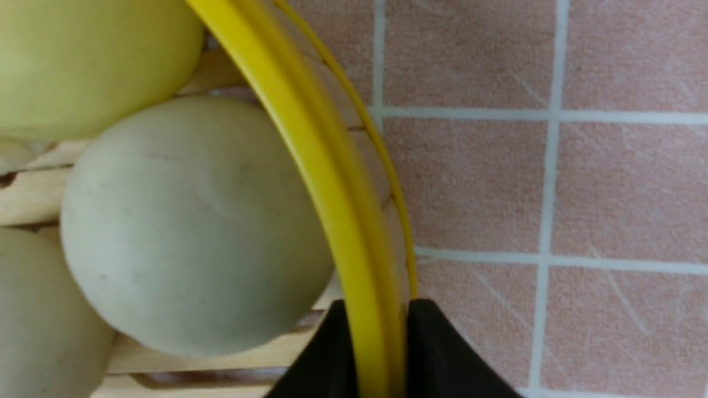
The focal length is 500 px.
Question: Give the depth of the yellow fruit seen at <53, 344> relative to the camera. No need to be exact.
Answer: ~4 inches

